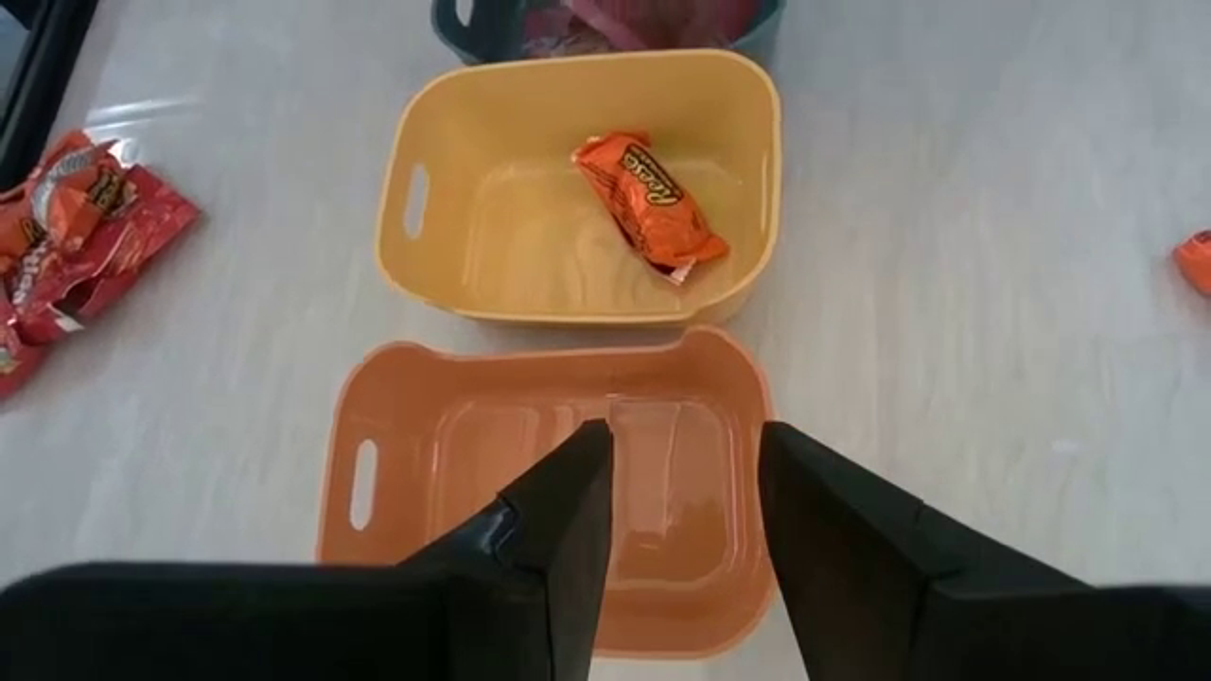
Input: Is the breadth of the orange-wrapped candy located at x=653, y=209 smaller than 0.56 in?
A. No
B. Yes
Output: A
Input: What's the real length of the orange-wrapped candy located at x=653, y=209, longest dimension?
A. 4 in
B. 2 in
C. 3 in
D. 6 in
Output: C
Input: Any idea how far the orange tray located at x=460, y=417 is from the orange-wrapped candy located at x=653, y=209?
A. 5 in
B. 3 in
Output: A
